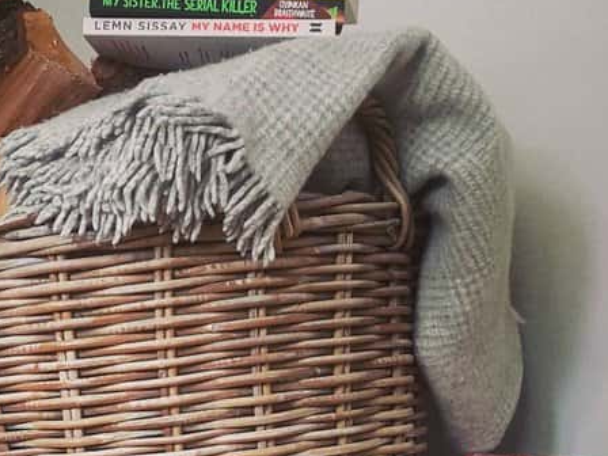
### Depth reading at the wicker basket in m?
The camera is 1.32 m from the wicker basket.

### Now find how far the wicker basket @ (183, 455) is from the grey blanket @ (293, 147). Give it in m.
roughly 0.25 m

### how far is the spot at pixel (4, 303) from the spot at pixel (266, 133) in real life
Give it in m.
Around 0.25 m, point to point.

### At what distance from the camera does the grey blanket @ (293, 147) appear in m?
Roughly 1.24 m from the viewpoint.

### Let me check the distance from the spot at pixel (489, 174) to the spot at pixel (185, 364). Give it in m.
0.28 m or so.

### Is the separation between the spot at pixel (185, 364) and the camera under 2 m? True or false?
true

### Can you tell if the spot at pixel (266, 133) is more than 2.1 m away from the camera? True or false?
false

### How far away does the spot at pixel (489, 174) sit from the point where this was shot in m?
It's about 1.35 m away.

